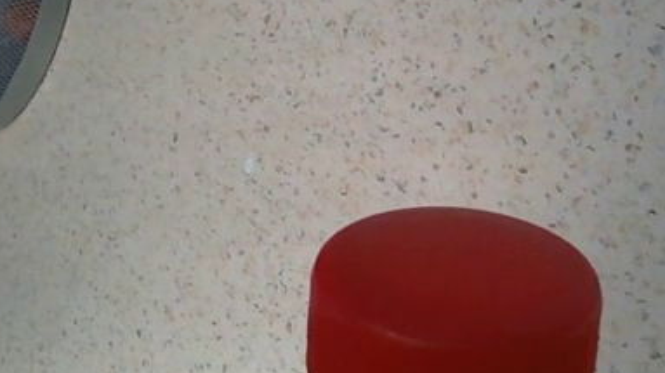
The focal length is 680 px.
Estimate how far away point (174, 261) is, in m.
0.347
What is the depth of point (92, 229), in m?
0.398
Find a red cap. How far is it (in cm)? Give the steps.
Position in the image: (454, 318)
Opposite edges: (308, 347), (593, 366)
Span in pixels = sqrt((593 - 308)^2 + (366 - 347)^2) = 286 px
Actual span ≈ 3.0 cm
Depth = focal length * actual span / span in pixels = 680 * 3.0 / 286 = 7.1 cm
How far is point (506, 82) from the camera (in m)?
0.243
